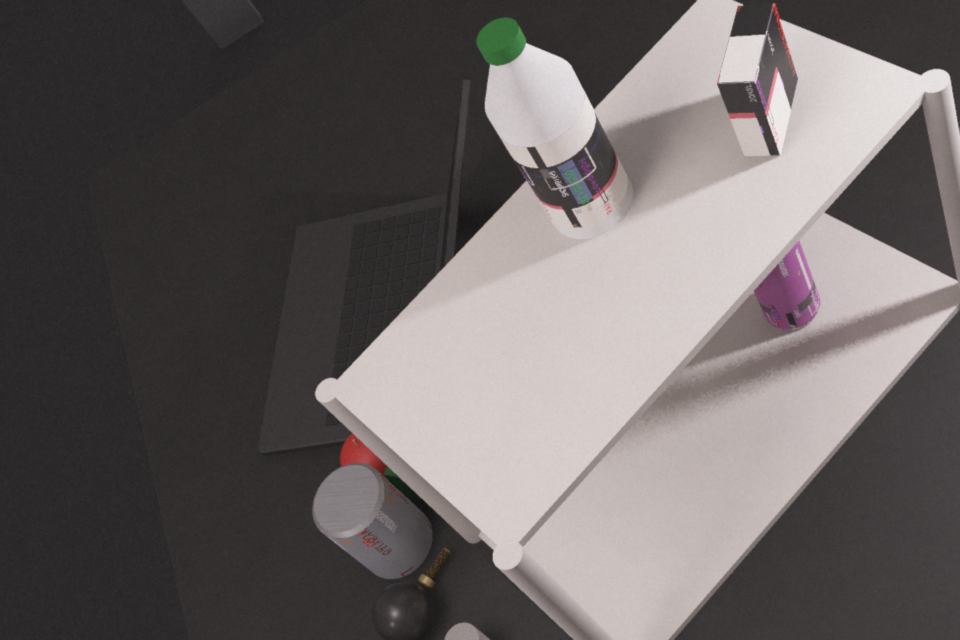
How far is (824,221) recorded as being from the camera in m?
1.21

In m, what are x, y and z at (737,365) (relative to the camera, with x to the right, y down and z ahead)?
(0.238, 0.042, 1.161)

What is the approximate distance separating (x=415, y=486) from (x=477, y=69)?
0.64 m

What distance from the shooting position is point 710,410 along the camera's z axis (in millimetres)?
1148

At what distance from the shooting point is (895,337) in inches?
43.78

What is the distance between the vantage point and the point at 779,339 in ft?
3.80

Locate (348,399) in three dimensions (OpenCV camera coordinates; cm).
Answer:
(-10.1, 6.1, 96.1)

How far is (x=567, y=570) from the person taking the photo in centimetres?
112.2

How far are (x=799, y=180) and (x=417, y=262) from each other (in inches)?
22.60

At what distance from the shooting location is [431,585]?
1.17 meters

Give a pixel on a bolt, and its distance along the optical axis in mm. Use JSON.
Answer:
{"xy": [434, 569], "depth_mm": 1175}

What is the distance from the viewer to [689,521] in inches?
43.27

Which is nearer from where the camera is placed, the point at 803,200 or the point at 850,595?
the point at 803,200

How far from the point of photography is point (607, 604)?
1.09 meters

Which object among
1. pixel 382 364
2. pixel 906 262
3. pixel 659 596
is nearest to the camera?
pixel 382 364

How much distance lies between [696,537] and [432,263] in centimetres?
45.1

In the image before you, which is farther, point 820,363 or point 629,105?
point 820,363

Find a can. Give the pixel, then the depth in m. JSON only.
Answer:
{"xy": [372, 521], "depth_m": 1.114}

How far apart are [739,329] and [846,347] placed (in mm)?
102
